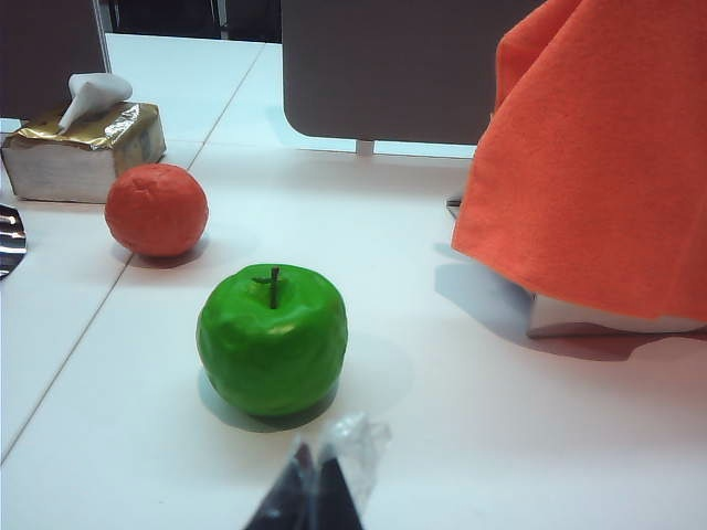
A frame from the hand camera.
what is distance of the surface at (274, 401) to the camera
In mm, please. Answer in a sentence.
The range from the camera to the surface at (274, 401) is 250 mm.
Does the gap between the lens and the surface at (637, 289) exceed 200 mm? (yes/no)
yes
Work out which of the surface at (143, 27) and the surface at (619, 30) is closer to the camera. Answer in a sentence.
Of the surface at (143, 27) and the surface at (619, 30), the shallower in depth is the surface at (619, 30).
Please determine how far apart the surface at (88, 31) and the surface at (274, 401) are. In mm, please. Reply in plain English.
Straight-line distance, the surface at (88, 31) to the surface at (274, 401): 504 mm.
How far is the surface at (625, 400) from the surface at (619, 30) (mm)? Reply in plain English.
Straight-line distance, the surface at (625, 400) to the surface at (619, 30): 211 mm.
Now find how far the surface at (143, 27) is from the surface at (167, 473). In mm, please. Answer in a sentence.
The actual distance between the surface at (167, 473) and the surface at (143, 27) is close to 3263 mm.
